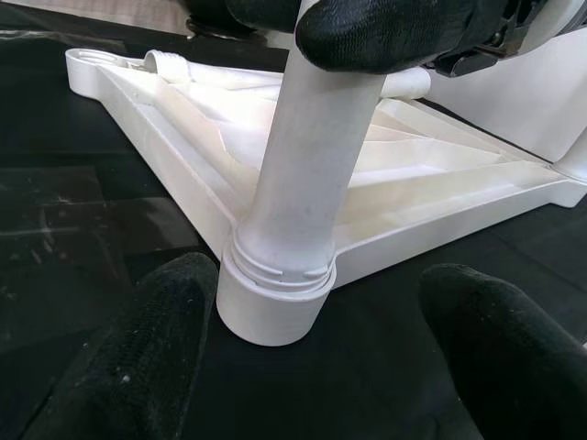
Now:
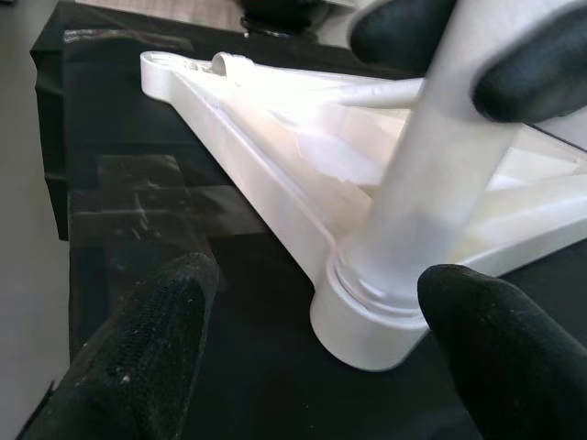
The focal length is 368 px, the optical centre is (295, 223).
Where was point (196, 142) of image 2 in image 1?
[121, 150]
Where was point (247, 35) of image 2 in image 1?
[191, 37]
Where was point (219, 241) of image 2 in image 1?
[137, 259]
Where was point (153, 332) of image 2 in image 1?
on the gripper
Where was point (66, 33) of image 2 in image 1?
out of view
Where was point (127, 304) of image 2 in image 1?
on the gripper
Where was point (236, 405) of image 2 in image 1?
out of view
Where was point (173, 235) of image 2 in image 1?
[83, 255]
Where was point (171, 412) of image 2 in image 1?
on the gripper
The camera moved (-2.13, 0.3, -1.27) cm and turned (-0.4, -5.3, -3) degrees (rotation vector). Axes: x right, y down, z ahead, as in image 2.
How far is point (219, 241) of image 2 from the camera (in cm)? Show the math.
In image 1: (137, 259)
Lens distortion: small
Corrected for the turn = (137, 259) rotated by (0.4, 5.3, 3) degrees = (174, 248)
Parallax in x = 174 - 219 = -45 px
Pixels from centre = 174 - 295 = -121 px
Depth = (focal length * move right - pixels from centre * move ahead) / parallax = (368 * (-2.13) - (-121) * (-1.27)) / (-45) = (-783.84 - 153.67) / (-45) = -937.51 / (-45) = 20.8 cm
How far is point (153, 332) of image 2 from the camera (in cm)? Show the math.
In image 1: it moves with the camera, so can't triangulate
Depth by eye ~ 6.5 cm
